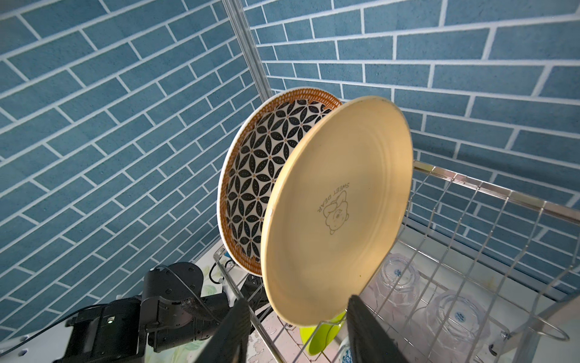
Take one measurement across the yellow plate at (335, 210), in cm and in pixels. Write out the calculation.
Real size ≈ 17.9 cm
Edges: (292, 324), (378, 97)
Apparent size = sqrt((378 - 292)^2 + (324 - 97)^2) = 243 px
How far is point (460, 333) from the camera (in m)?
0.29
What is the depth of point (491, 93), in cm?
29.5
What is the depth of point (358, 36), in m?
0.38
